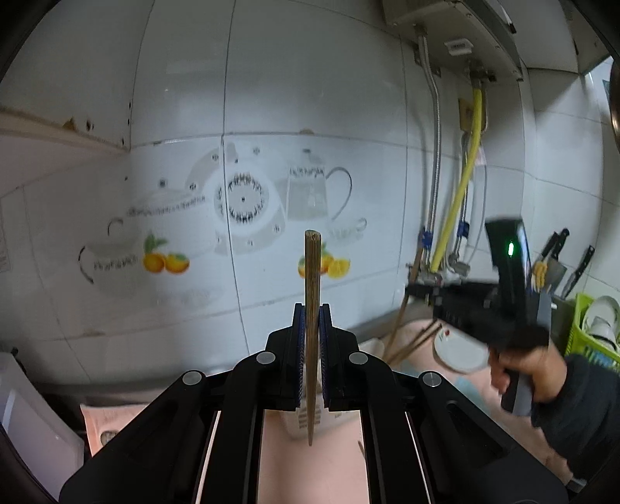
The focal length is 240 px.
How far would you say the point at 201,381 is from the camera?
2.48 inches

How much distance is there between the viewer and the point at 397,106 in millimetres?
366

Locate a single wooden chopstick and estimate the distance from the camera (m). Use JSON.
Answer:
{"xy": [312, 310], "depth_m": 0.112}

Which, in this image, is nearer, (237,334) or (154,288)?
(154,288)

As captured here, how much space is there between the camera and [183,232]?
0.901 feet

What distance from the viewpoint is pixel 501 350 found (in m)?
0.145

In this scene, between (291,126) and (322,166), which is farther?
(322,166)

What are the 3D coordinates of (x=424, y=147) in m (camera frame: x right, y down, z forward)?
(0.232, -0.214, 0.424)

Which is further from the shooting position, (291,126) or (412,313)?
(412,313)

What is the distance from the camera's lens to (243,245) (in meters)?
0.320

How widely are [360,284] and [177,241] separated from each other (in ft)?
1.069

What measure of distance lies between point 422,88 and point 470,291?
0.422 m

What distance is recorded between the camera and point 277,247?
345mm

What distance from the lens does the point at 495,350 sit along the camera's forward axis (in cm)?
17.2

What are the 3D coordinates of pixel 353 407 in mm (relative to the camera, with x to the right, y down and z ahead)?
(14, 52, 66)

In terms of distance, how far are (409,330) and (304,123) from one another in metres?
0.501

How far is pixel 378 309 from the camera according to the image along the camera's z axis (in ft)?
1.637

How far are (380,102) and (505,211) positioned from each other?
0.458 m
